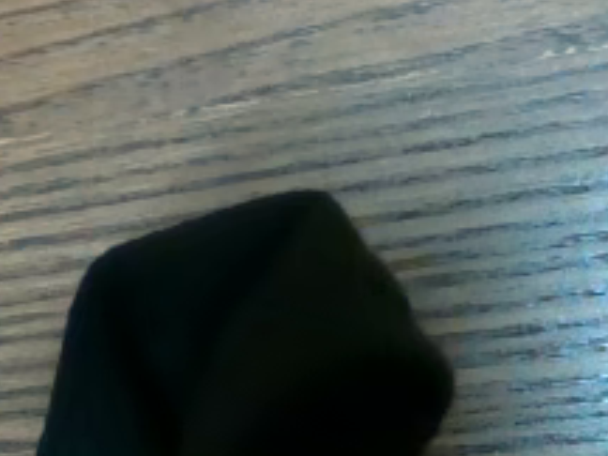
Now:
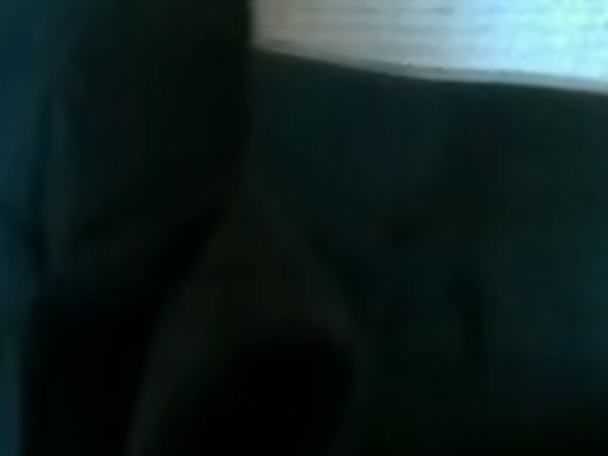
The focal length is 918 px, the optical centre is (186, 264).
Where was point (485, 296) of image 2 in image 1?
out of view
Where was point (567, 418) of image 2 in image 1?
out of view
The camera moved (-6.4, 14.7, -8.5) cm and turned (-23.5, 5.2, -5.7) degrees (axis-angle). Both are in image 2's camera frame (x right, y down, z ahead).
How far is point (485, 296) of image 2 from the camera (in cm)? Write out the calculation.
Same point in image 1: out of view, so can't triangulate
Estimated depth ≈ 22.8 cm
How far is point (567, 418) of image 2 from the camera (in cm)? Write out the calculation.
Same point in image 1: out of view, so can't triangulate
Estimated depth ≈ 22.6 cm
